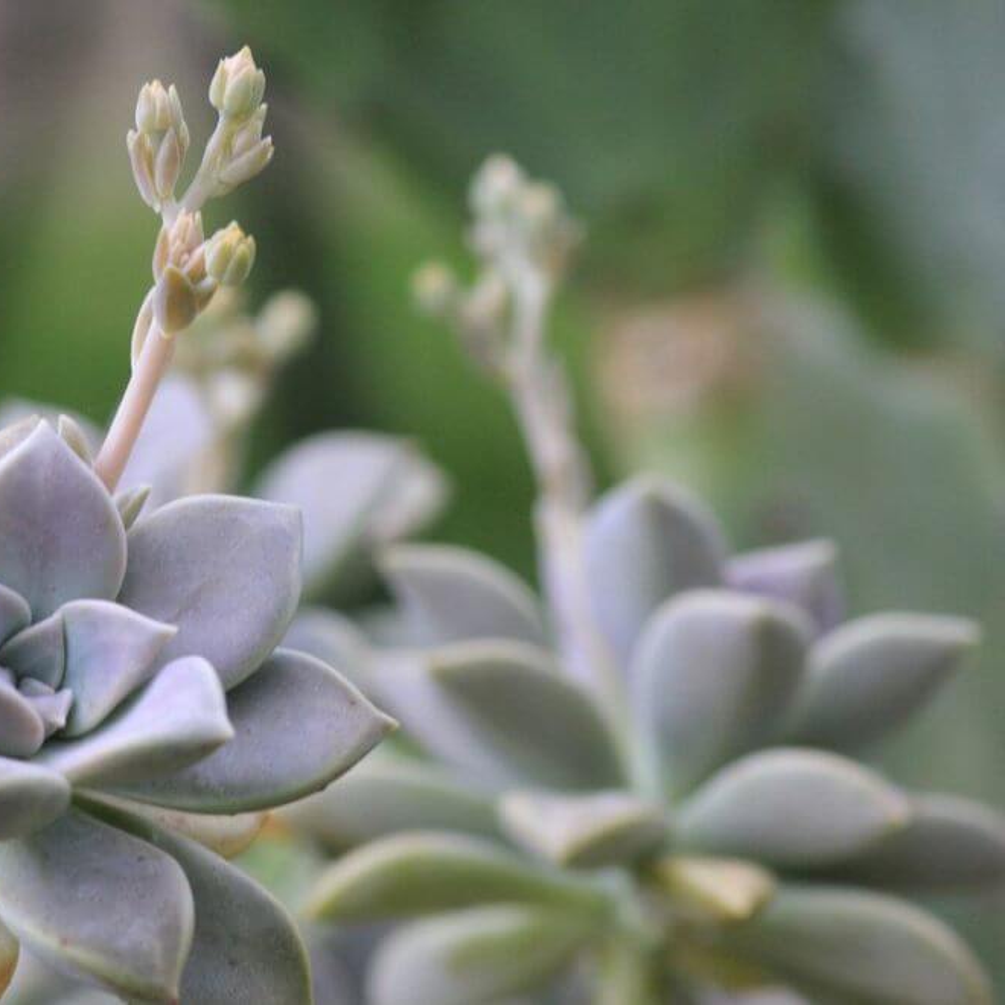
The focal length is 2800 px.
<question>The flower bud at (157, 142): how wide?</question>
<answer>7 mm</answer>
<question>If you measured the flower bud at (157, 142) with a tape, what would you get along its longest side?</question>
<answer>15 mm</answer>
<question>hey which is further back, the flower bud at (157, 142) or the gray-green leaf at (437, 880)
(A) the flower bud
(B) the gray-green leaf</question>
<answer>B</answer>
